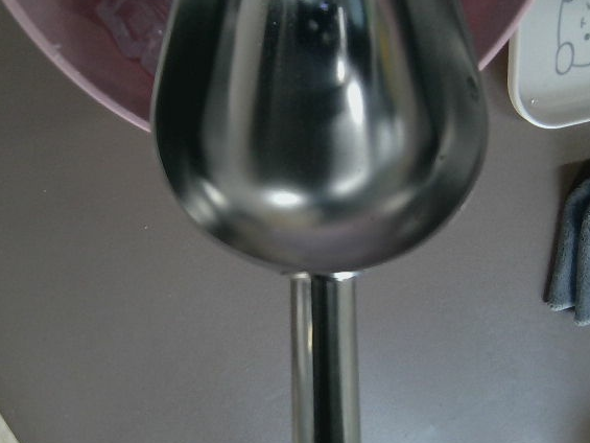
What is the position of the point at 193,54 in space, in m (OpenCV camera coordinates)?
(-0.024, -0.039, 0.112)

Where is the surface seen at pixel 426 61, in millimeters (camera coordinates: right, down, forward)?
(30, -36, 110)

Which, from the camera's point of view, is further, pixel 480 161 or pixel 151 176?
pixel 151 176

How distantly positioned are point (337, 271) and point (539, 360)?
1.168 ft

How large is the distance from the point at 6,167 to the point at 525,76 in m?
0.295

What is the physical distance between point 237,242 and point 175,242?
0.180 m

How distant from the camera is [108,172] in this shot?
0.259 meters

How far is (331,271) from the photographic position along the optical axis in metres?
0.107

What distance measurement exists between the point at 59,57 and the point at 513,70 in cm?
23.8

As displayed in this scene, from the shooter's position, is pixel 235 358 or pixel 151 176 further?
pixel 235 358

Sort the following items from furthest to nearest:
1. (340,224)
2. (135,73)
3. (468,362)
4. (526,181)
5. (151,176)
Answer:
(468,362) > (526,181) > (151,176) > (135,73) > (340,224)

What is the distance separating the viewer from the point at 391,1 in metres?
0.105

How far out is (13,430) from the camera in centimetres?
30.9

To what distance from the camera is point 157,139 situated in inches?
4.67

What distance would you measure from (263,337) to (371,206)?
0.767 feet

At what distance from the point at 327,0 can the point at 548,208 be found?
28.8 centimetres

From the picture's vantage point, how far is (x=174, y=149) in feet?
0.376

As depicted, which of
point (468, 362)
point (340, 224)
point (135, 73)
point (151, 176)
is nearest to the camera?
point (340, 224)

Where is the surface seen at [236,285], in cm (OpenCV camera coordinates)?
(-3.7, 4.1, 30.4)

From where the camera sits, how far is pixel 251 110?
0.350 ft

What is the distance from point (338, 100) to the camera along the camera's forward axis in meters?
0.105

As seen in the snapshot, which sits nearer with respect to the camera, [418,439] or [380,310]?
[380,310]

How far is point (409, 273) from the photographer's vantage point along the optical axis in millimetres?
331
